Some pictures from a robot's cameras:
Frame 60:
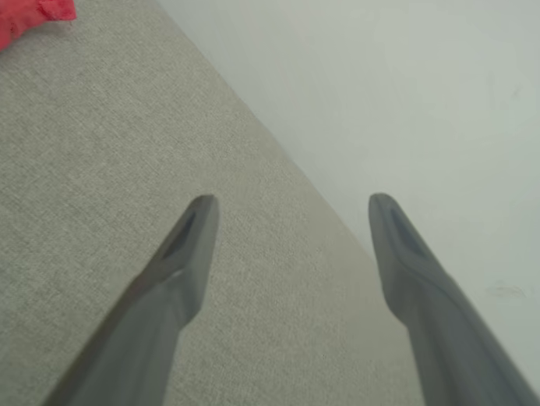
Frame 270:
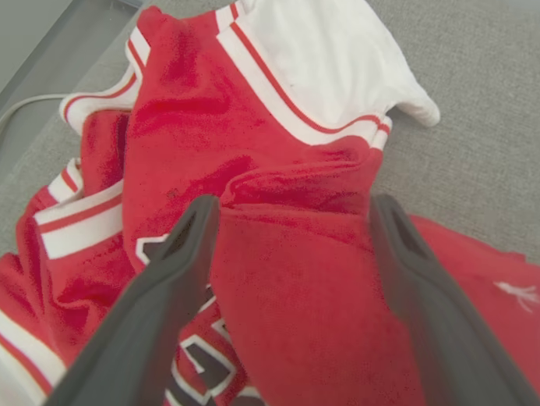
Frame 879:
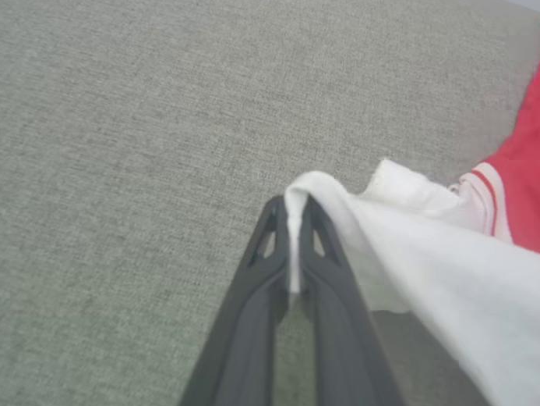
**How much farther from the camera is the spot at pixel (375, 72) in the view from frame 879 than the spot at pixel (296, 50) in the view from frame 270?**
0.04m

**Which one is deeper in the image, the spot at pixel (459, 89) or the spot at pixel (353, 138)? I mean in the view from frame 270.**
the spot at pixel (459, 89)

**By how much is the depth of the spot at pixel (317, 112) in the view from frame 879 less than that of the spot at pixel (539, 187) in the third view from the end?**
0.45m

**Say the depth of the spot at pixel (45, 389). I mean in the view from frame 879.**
0.12m

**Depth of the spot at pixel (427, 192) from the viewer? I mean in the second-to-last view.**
0.18m

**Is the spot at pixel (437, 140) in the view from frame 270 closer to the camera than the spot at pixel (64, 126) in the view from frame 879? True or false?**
false

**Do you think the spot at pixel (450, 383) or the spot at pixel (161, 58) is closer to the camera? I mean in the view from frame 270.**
the spot at pixel (450, 383)

